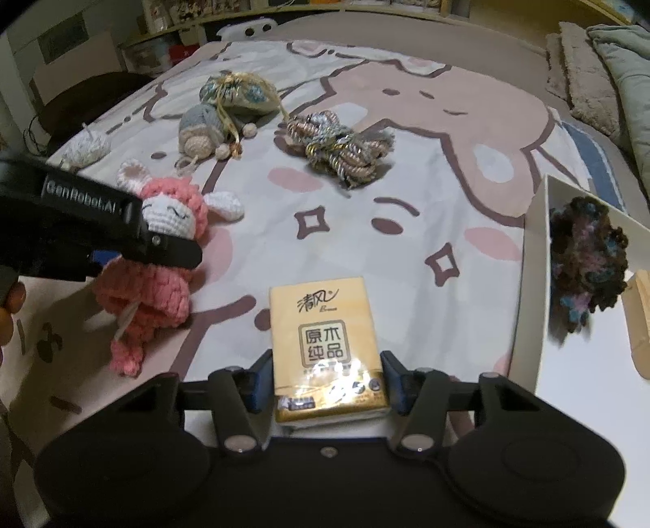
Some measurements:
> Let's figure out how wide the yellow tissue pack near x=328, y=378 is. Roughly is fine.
Around 4 cm across.
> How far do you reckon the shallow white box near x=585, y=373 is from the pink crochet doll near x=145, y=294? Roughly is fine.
roughly 28 cm
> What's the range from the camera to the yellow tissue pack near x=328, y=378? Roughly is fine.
Roughly 12 cm.
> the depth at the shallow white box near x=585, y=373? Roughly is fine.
It's about 14 cm away.
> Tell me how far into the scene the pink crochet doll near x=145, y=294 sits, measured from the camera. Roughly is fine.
Roughly 14 cm from the viewpoint.
